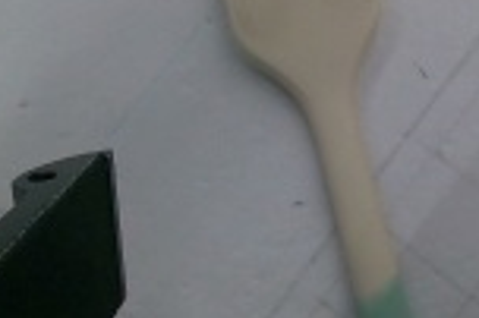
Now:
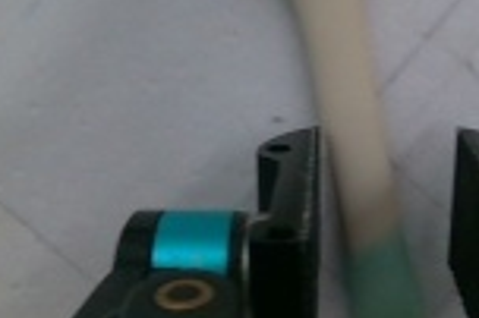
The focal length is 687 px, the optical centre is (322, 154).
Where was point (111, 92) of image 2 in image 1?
[173, 190]
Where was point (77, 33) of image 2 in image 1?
[147, 147]
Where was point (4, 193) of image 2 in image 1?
hidden
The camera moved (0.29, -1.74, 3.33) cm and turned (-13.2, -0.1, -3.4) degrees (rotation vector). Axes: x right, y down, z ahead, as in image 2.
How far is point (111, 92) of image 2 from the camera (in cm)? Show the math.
Match in image 1: (173, 190)
Lens distortion: small
With the camera's turn undone = (173, 190) rotated by (13.2, 0.1, 3.4) degrees = (175, 21)
Shift in y = 21 - 92 = -71 px
Pixels from centre = 21 - 154 = -133 px
Depth = (focal length × move down - pixels from centre × move ahead) / shift = (687 × (-1.74) - (-133) × 3.33) / (-71) = (-1195.38 - (-442.89)) / (-71) = -752.49 / (-71) = 10.6 cm
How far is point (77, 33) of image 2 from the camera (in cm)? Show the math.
Match in image 1: (147, 147)
Lens distortion: small
With the camera's turn undone = (147, 147) rotated by (13.2, 0.1, 3.4) degrees = (148, -25)
Shift in x = 148 - 77 = 71 px
Pixels from centre = 148 - 322 = -174 px
Depth = (focal length × move right - pixels from centre × move ahead) / shift = (687 × 0.29 - (-174) × 3.33) / 71 = (199.23 - (-579.42)) / 71 = 778.65 / 71 = 11.0 cm
